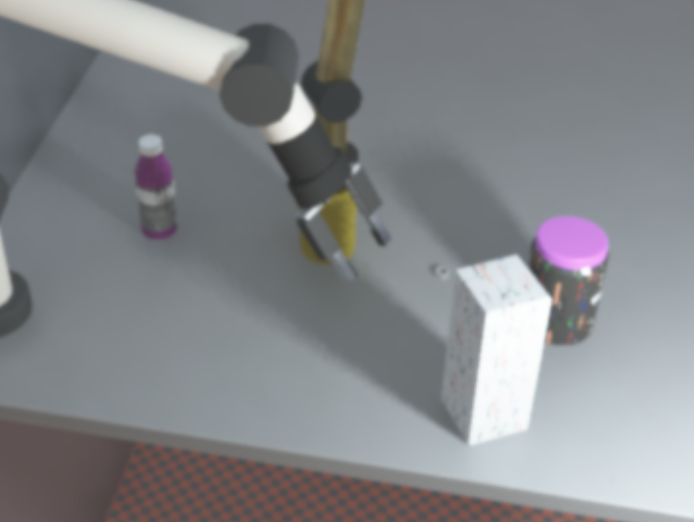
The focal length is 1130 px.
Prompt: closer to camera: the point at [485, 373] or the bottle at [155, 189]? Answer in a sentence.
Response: I'd say the point at [485, 373].

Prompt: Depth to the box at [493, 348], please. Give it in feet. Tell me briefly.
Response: Depth: 3.9 ft.

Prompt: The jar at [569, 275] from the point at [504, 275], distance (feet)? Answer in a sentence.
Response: The distance is about 0.5 ft.

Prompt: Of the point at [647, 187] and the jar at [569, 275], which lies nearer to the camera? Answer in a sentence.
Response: I'd say the jar at [569, 275].

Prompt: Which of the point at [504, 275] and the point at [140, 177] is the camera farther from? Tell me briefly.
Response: the point at [140, 177]

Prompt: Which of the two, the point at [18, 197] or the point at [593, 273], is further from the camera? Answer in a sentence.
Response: The point at [18, 197] is more distant.

